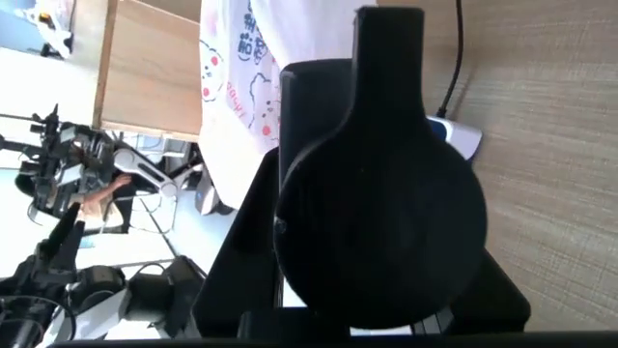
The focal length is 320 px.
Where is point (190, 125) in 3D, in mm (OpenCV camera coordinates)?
(-308, -126, 823)

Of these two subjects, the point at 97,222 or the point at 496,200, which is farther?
the point at 97,222

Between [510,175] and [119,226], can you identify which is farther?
[119,226]

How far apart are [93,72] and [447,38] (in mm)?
745

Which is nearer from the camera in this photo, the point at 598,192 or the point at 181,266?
the point at 598,192

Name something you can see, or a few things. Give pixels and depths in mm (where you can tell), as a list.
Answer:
- box (376, 193)
- bag (241, 87): 461 mm
- scanner (455, 135)

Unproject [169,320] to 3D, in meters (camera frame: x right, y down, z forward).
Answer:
(-0.260, 0.275, 0.585)

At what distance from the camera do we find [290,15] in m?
0.34

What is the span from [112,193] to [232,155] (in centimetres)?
254.8

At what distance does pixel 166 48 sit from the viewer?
0.73m

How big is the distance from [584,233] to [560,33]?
0.580 ft

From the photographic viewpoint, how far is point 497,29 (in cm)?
32.1

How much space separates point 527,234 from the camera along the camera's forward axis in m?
0.29

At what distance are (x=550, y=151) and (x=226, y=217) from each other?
1.98 meters

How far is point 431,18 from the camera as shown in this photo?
1.240 ft

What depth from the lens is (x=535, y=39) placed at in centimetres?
29.5

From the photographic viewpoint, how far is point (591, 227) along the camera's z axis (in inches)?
10.01

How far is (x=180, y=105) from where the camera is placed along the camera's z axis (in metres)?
0.79
